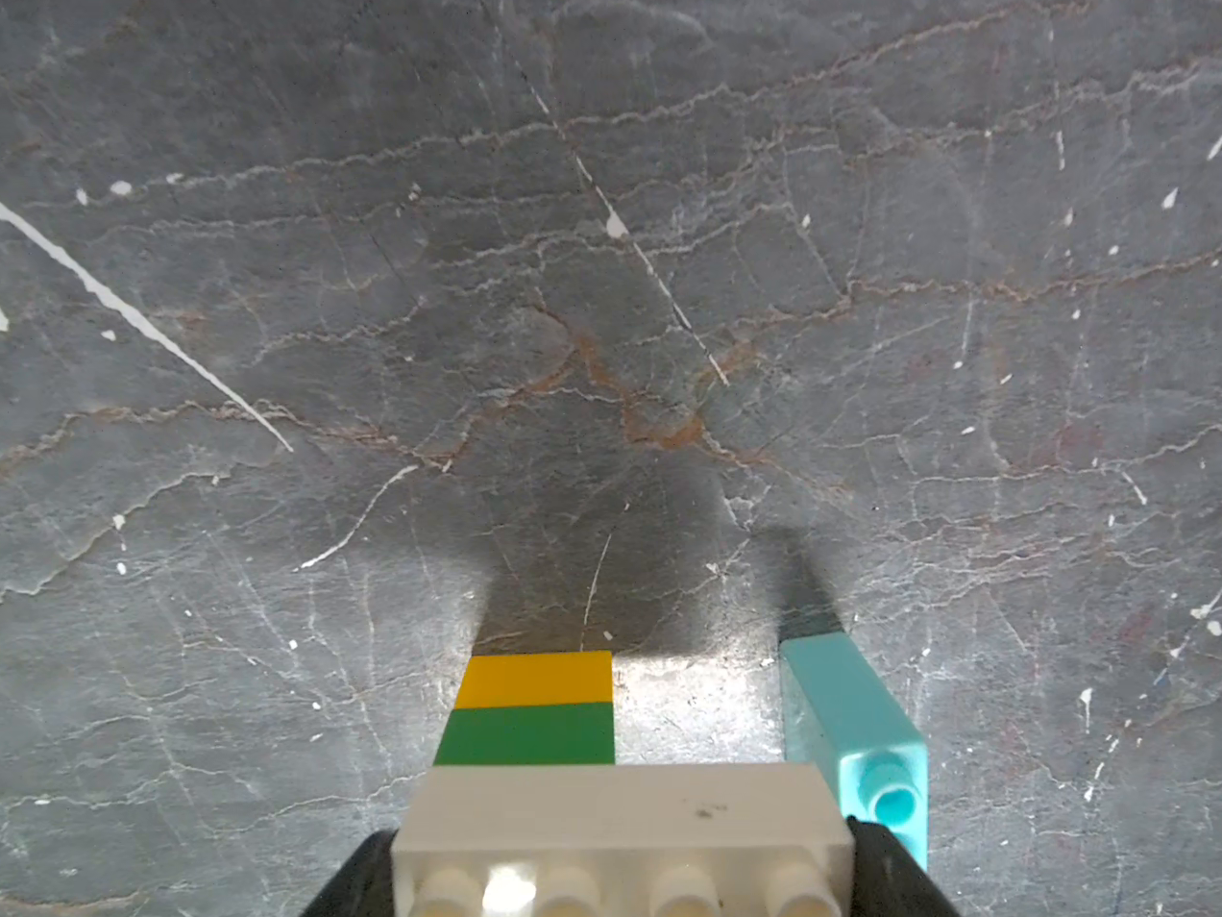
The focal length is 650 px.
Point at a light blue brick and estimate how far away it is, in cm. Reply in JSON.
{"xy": [848, 723], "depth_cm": 11.6}
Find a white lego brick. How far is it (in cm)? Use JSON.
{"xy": [541, 859], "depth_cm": 8.5}
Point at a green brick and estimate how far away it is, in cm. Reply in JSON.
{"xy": [522, 735], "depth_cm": 11.8}
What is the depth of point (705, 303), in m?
0.125
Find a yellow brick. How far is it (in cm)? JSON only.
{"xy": [522, 680], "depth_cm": 13.4}
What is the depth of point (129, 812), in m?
0.150
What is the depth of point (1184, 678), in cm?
15.4
